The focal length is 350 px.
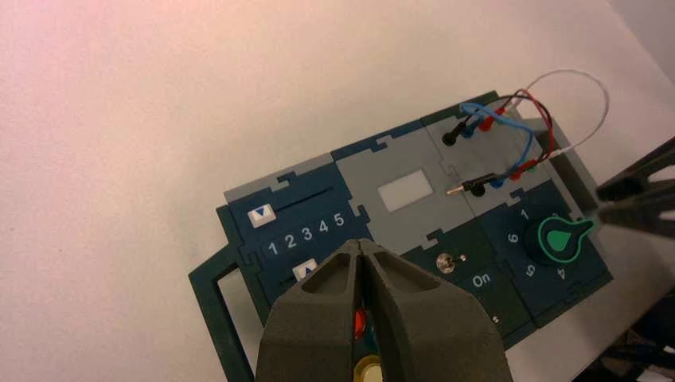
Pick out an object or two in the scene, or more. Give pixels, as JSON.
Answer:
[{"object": "white wire", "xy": [606, 99]}]

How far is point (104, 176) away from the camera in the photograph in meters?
0.347

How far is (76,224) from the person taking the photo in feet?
1.077

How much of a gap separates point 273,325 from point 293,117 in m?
0.356

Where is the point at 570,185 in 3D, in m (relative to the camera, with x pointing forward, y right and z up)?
(0.369, 0.252, 0.008)

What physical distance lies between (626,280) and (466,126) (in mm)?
258

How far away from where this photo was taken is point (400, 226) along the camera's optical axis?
312 millimetres

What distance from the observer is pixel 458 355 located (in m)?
0.069

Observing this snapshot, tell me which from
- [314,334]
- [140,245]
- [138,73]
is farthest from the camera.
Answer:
[138,73]

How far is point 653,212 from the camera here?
0.218 metres

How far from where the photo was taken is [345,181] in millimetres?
315

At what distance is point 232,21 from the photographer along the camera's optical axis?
0.428 m

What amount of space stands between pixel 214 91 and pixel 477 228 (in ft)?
1.052

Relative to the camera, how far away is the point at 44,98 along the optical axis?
0.360 metres

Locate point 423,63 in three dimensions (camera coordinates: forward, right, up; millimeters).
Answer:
(469, 118, 177)

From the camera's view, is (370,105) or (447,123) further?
(370,105)

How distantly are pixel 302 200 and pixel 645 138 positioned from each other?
0.488 metres

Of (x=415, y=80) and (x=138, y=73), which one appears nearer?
(x=138, y=73)
